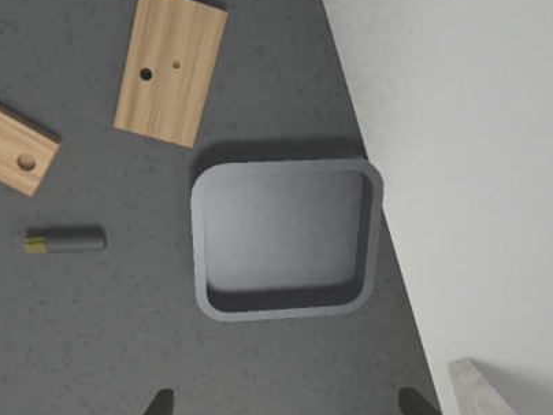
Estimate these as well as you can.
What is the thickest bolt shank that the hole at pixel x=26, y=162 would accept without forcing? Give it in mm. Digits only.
12
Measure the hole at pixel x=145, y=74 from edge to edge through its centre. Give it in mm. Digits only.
8
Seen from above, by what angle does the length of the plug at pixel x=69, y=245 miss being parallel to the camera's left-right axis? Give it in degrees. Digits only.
2
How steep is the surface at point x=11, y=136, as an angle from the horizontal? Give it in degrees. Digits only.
0
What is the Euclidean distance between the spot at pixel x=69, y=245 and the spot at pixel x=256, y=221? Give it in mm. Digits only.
138
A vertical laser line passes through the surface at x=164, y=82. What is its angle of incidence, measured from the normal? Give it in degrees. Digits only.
0
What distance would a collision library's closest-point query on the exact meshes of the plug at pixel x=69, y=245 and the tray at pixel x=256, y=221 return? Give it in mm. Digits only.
64
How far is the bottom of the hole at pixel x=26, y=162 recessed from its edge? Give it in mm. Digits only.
8
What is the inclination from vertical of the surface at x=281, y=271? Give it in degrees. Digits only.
90
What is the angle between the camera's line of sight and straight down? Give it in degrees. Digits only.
22
